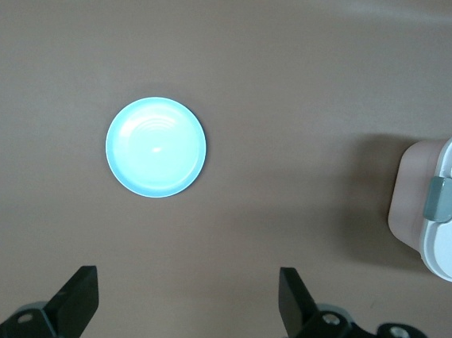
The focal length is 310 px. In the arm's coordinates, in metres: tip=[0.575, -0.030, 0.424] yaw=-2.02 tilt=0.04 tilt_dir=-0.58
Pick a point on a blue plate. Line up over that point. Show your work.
Blue plate: at (156, 147)
Going straight down, the gripper lands at: (201, 189)
Gap right in the image ≈ -0.083 m
Gap up in the image ≈ 0.083 m
Image right, in the arm's axes = (cos(yaw), sin(yaw)) = (cos(-2.02), sin(-2.02)) = (-0.434, -0.901)
Image up, in the arm's axes = (-sin(yaw), cos(yaw)) = (0.901, -0.434)
Move = gap right · image right + gap up · image up = -0.083 · (-0.434, -0.901) + 0.083 · (0.901, -0.434) = (0.111, 0.039) m
Goal = tip + move = (0.575, -0.030) + (0.111, 0.039) = (0.686, 0.009) m
Length of the move = √(0.111² + 0.039²) = 0.118 m
Lined up before the move (within 0.02 m)? 0.118 ≥ 0.02, so no
